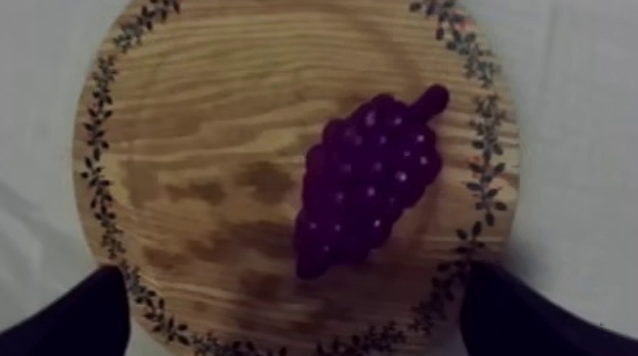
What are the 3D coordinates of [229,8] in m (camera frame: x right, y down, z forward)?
(-0.065, -0.126, 0.358)

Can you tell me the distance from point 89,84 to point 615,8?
1.346 ft

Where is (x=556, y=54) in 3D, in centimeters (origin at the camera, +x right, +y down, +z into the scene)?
(15.6, -7.9, 29.9)

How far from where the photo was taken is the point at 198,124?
0.370 meters

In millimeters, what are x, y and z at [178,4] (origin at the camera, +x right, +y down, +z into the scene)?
(-108, -135, 367)

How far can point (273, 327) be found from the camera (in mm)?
371

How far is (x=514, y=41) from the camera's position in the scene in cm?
30.6

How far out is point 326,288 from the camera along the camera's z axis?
35.9cm

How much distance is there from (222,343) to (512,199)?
0.243 meters

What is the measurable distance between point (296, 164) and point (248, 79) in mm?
71

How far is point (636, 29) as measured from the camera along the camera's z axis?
280 millimetres

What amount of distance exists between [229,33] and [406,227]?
0.188 meters

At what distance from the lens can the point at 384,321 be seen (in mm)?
349

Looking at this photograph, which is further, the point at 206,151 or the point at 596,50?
the point at 206,151

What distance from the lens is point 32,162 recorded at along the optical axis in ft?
1.458

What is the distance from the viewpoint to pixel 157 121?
377 mm

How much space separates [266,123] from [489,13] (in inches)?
6.82

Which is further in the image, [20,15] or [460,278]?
[20,15]

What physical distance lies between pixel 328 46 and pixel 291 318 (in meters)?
0.200

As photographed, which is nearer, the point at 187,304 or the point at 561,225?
the point at 561,225

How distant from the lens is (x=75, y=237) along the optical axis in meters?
0.432
